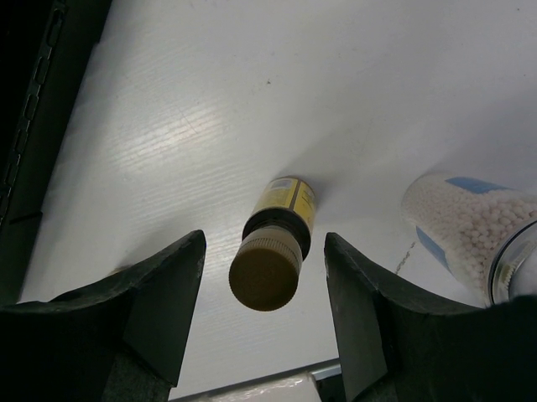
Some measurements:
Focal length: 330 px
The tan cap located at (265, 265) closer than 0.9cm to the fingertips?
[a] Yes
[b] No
[b]
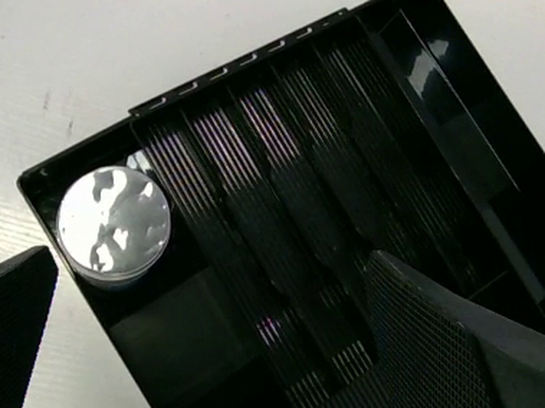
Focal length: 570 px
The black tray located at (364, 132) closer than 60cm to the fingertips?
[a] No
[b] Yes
[b]
